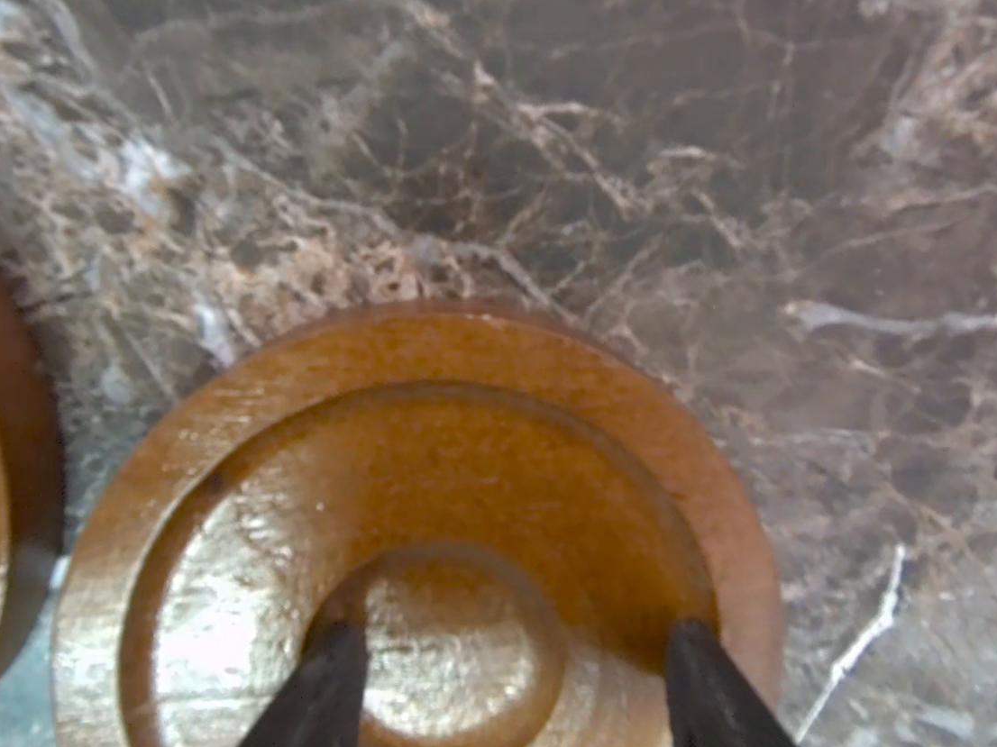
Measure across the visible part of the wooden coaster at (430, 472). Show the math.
True size ≈ 10.3 cm
Edge pixels: (67, 578), (774, 575)
Size in the image = √((774 - 67)² + (578 - 575)²) = 707 px
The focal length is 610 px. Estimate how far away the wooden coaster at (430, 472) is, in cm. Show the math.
Depth = focal length · true size / size in the image = 610 · 10.3 / 707 = 8.9 cm
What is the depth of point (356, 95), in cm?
8.8
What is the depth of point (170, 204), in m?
0.087
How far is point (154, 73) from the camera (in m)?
0.085
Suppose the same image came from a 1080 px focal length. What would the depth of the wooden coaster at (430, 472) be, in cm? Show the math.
Depth = focal length · true size / size in the image = 1080 · 10.3 / 707 = 15.7 cm
